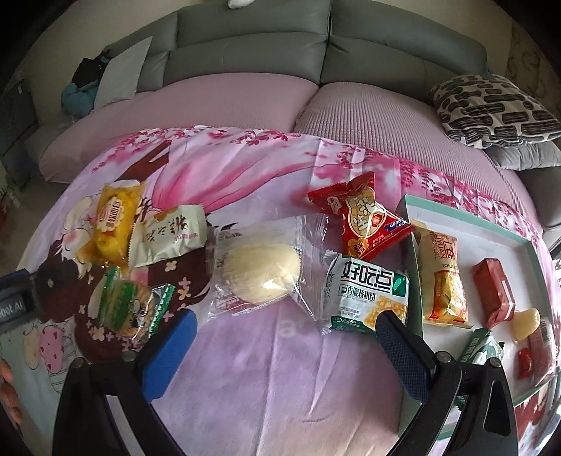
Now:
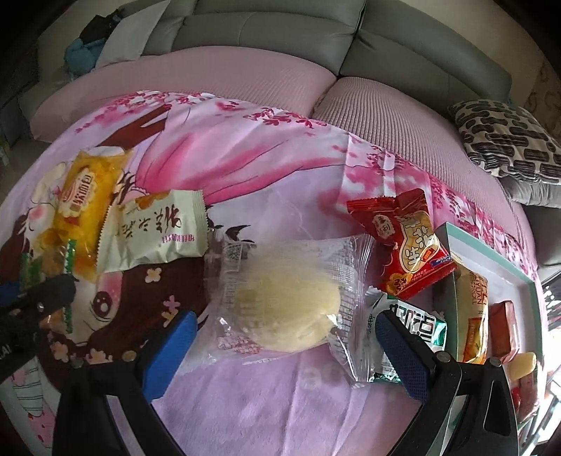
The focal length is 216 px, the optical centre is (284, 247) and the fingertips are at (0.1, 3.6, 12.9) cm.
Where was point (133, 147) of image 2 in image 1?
[146, 179]
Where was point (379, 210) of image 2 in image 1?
[336, 195]
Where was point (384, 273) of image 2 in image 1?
[342, 241]
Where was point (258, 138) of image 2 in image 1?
[243, 157]
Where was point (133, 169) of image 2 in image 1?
[148, 195]
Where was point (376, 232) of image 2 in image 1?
[332, 211]
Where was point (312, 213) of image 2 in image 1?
[285, 207]
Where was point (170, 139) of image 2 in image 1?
[174, 169]
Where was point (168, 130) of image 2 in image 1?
[171, 162]
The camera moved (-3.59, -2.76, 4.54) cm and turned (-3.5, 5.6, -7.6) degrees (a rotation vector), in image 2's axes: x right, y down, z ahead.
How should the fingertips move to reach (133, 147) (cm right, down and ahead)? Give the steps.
In image 1: (146, 179)
Lens distortion: too large to triangulate
Estimated depth: about 16.6 cm
Right of the camera: about -15.8 cm
Down from the camera: about -10.4 cm
Offset = (right, down, depth) - fingertips = (-15.8, -10.4, 16.6) - (0.1, 3.6, 12.9) = (-15.9, -14.0, 3.7) cm
Between the fingers? no
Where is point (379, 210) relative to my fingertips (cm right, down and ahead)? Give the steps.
In image 1: (336, 195)
Lens distortion: too large to triangulate
Estimated depth: about 14.0 cm
Right of the camera: about 6.7 cm
Down from the camera: about -2.6 cm
Offset = (right, down, depth) - fingertips = (6.7, -2.6, 14.0) - (0.1, 3.6, 12.9) = (6.6, -6.2, 1.1) cm
Between the fingers? no
